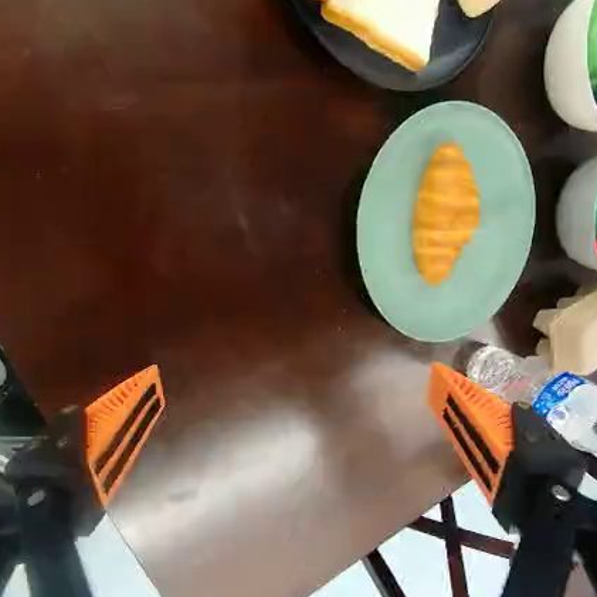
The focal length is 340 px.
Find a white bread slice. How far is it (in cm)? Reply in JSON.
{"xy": [387, 4], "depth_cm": 29.4}
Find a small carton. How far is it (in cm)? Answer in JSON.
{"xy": [587, 332], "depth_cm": 44.3}
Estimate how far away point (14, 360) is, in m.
0.253
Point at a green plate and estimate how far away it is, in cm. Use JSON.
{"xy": [387, 265], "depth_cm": 37.0}
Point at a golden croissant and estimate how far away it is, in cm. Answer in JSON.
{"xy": [448, 213], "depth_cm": 34.3}
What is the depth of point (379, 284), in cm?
36.4
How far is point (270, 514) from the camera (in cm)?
37.4
